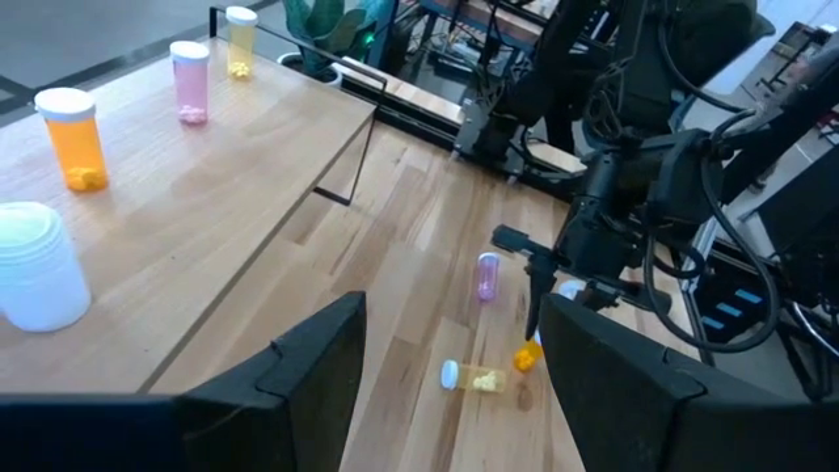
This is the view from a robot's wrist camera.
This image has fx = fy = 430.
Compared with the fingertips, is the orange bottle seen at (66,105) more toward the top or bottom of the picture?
Top.
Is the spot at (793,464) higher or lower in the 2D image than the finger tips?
Lower.
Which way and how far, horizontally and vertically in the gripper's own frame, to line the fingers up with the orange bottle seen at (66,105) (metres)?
0.212 m left, then 0.046 m up.
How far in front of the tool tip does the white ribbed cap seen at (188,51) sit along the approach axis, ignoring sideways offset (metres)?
0.250 m.
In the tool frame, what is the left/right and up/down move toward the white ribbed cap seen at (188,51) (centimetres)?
18.8 cm left, then 8.0 cm up.
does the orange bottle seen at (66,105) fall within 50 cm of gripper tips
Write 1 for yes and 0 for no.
1
